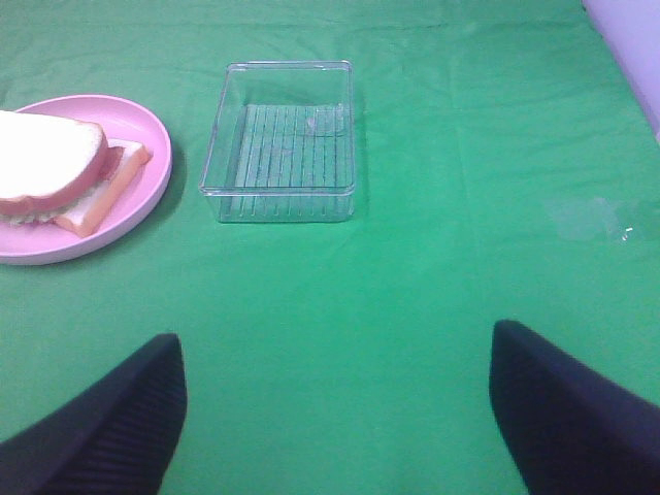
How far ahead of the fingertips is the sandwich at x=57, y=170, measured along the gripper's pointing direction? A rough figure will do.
34 cm
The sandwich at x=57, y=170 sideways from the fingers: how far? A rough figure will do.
23 cm left
